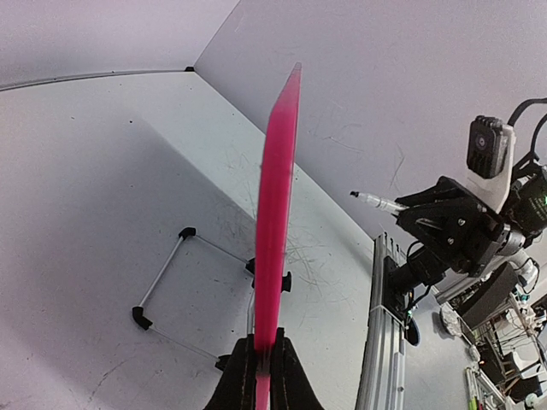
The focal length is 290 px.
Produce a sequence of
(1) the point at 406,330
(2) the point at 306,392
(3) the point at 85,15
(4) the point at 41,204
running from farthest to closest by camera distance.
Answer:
(1) the point at 406,330
(3) the point at 85,15
(4) the point at 41,204
(2) the point at 306,392

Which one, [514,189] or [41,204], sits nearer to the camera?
[514,189]

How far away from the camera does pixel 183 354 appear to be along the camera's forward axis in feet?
0.87

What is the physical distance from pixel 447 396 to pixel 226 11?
1160 millimetres

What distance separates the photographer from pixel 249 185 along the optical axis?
56.1 centimetres

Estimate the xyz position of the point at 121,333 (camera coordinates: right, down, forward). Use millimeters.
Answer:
(-141, 131, 240)

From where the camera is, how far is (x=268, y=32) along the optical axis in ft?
2.30

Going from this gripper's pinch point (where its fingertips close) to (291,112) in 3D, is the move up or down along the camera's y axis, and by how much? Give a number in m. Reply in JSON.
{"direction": "up", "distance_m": 0.075}

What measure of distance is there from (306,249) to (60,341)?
1.423 ft

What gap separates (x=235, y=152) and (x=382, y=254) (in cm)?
45.1

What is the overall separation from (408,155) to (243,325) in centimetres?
59.0

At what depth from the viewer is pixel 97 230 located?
29.4 cm

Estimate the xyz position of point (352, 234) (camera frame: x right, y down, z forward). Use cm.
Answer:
(22.1, 8.9, 71.9)

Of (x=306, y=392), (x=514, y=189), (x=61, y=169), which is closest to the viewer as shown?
(x=306, y=392)

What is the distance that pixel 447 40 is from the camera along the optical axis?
0.54 m

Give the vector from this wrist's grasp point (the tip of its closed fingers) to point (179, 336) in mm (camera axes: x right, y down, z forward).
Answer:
(-92, 95, 184)

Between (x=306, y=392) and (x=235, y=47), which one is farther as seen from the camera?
(x=235, y=47)

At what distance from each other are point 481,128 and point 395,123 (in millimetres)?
495

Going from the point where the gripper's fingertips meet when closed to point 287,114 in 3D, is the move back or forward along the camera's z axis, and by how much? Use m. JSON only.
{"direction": "back", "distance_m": 0.019}

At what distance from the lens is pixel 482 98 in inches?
21.87

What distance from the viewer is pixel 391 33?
59.1 cm

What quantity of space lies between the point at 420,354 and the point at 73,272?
691 mm

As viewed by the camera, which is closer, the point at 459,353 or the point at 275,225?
the point at 275,225

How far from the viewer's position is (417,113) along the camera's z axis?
637 millimetres

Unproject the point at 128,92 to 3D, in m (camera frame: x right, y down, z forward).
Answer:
(-0.271, -0.211, 0.505)

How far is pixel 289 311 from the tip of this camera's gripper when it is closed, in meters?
0.33

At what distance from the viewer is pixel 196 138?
0.55 m
